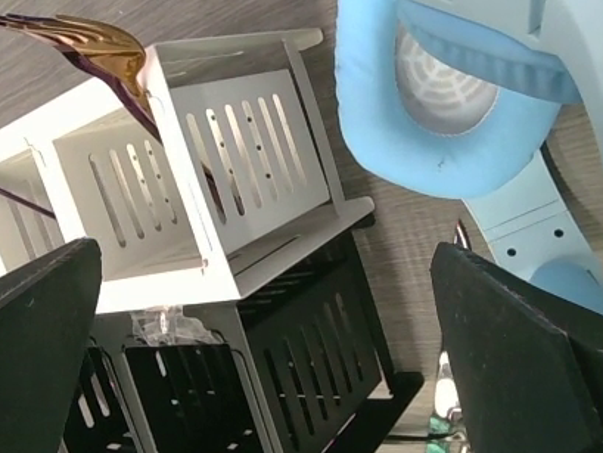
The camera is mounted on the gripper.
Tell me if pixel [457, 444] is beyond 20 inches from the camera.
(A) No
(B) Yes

(A) No

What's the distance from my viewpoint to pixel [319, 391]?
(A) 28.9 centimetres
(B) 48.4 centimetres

(A) 28.9 centimetres

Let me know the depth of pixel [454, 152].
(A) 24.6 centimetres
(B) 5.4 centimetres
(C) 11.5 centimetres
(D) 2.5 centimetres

(A) 24.6 centimetres

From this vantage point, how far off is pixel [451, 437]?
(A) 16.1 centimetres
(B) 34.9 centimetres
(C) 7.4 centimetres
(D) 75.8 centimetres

(B) 34.9 centimetres

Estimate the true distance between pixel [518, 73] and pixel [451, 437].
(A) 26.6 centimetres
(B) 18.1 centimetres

(A) 26.6 centimetres

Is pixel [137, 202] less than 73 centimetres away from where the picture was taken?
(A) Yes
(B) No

(A) Yes

